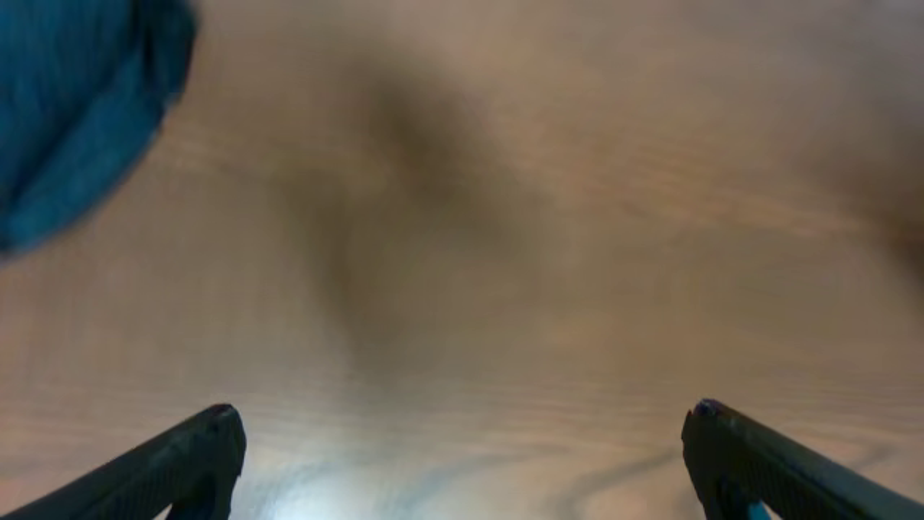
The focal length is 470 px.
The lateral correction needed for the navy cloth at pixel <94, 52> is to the left.
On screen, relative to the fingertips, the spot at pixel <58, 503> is lower.
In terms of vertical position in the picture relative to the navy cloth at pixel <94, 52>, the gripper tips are further down.
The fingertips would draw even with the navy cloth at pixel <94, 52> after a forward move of 0.207 meters.
